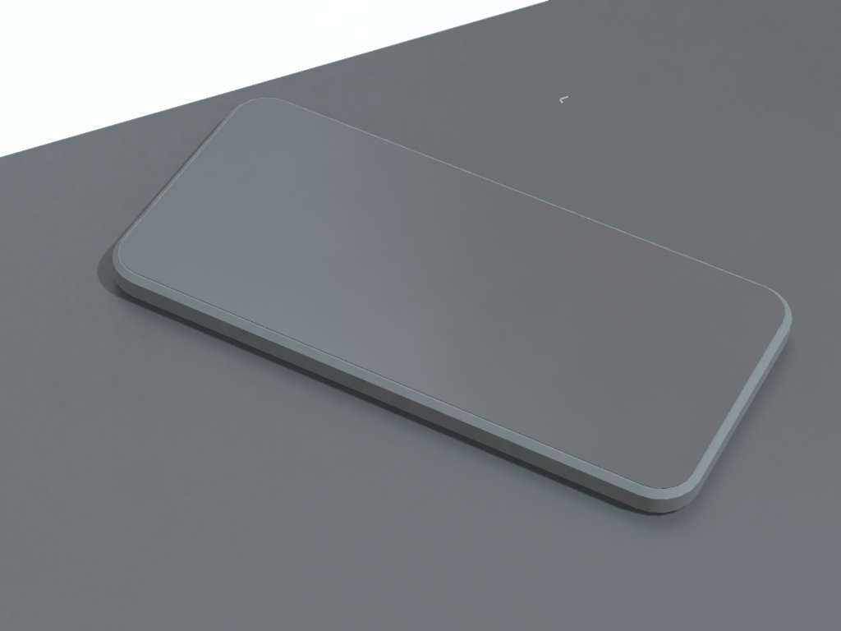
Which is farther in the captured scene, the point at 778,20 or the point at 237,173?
the point at 778,20

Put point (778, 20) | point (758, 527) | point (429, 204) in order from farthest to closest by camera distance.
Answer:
point (778, 20) > point (429, 204) > point (758, 527)

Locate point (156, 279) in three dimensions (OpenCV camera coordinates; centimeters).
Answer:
(-6.6, -0.9, 64.4)

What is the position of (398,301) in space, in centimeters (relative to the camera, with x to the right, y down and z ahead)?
(-0.5, -0.4, 64.1)

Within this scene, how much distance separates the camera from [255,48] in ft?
3.947

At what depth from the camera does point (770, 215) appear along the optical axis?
67.9 centimetres

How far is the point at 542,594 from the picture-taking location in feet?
1.939

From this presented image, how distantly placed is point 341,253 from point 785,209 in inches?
4.75

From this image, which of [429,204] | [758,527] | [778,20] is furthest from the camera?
[778,20]

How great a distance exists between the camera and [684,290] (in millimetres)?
647

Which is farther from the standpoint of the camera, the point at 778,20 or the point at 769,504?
the point at 778,20

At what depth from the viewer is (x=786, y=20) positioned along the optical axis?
73.3cm

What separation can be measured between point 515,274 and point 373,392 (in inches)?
2.01

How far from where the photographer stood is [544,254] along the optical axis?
2.147 ft

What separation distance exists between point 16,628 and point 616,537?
14.0 centimetres

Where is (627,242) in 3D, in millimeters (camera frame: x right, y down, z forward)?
(53, -19, 658)

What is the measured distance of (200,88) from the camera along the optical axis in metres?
1.206

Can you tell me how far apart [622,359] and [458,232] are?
5.8 cm

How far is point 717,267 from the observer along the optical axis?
2.181 feet

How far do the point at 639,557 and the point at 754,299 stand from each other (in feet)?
0.273

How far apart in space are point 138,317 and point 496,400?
9.5 centimetres

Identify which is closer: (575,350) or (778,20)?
(575,350)

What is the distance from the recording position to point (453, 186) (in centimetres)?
67.0
